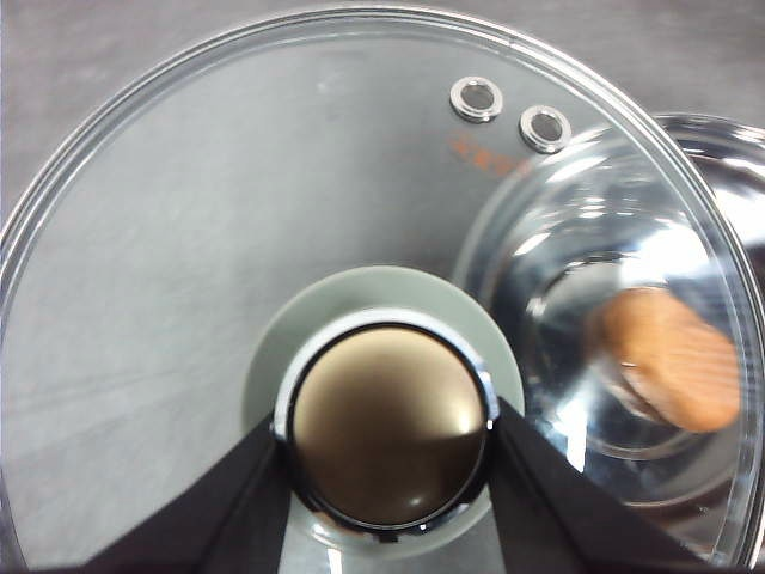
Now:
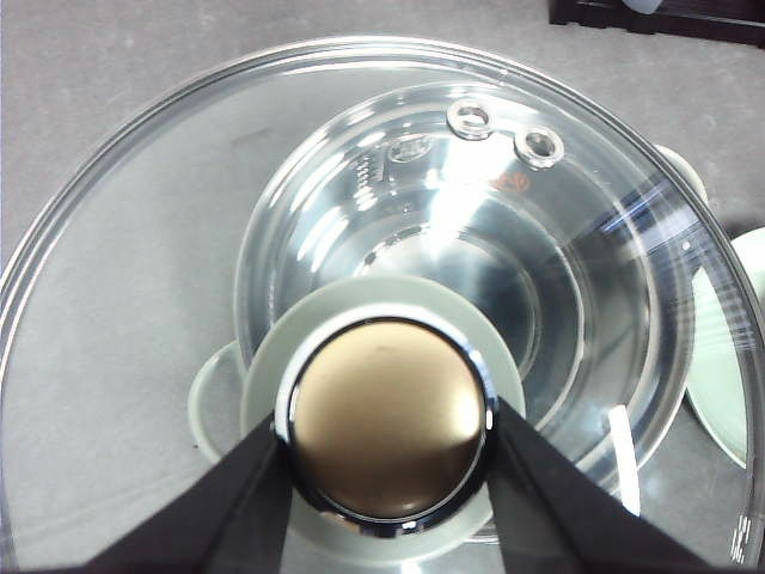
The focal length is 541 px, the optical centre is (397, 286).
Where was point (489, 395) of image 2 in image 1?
moved
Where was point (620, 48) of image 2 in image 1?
out of view
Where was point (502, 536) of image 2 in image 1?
on the gripper
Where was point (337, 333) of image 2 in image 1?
moved
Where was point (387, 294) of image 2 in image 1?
moved
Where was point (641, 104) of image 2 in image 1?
out of view
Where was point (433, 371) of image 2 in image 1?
moved
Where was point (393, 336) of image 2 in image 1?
moved
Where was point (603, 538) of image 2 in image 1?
on the gripper
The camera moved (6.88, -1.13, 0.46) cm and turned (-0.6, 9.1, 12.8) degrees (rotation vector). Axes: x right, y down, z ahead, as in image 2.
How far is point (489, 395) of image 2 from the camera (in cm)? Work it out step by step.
Same point in image 1: it moved, so can't triangulate
Depth ≈ 10.8 cm
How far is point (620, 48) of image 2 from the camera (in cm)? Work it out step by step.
Same point in image 1: out of view, so can't triangulate
Depth ≈ 48.3 cm
